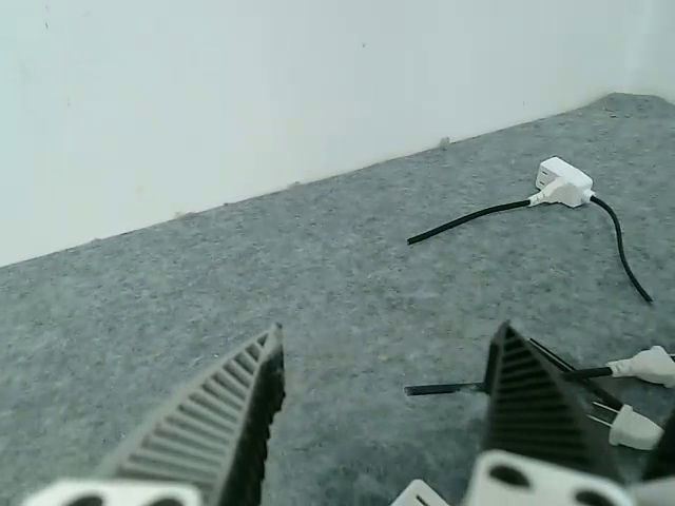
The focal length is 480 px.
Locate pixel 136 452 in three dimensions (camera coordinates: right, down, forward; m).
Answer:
(-0.034, 0.033, 0.081)

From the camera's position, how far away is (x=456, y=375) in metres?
0.30

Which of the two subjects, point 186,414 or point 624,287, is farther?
point 624,287

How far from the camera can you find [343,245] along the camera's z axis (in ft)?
1.31

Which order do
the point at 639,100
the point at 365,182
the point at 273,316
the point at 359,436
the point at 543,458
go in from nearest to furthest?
the point at 543,458 → the point at 359,436 → the point at 273,316 → the point at 365,182 → the point at 639,100

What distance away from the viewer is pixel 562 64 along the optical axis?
1.915ft

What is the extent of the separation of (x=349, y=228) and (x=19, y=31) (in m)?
0.28

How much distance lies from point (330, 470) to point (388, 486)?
0.03 m

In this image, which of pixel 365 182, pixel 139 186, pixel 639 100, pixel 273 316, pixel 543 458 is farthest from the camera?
pixel 639 100

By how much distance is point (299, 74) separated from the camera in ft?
1.42

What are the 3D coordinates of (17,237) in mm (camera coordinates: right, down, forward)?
(-262, -15, 392)

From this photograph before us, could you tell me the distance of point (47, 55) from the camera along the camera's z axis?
1.109ft

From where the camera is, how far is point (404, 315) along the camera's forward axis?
1.105ft

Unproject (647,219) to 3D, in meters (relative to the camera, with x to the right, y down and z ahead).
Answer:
(0.265, -0.030, 0.405)

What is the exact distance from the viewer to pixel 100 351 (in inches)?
12.86

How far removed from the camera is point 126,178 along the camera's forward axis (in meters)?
0.41

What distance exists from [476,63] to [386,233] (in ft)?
0.81

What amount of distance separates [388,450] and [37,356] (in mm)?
244

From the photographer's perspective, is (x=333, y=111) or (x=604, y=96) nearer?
(x=333, y=111)

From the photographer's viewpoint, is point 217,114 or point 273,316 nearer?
point 273,316

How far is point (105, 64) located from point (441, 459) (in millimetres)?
357

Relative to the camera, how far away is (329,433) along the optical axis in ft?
0.89

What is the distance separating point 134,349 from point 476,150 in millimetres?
397
